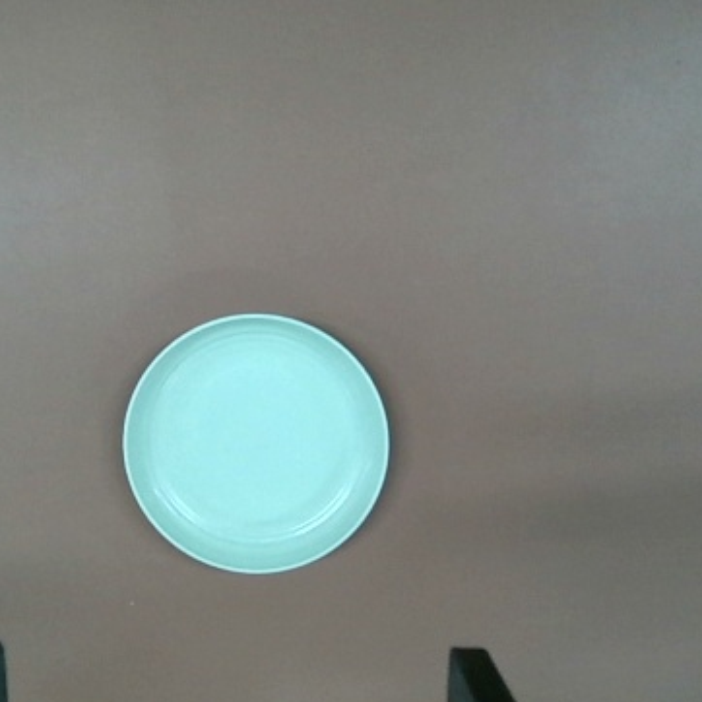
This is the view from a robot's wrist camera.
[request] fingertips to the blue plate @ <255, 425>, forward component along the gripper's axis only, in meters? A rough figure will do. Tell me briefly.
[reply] 0.42 m forward.
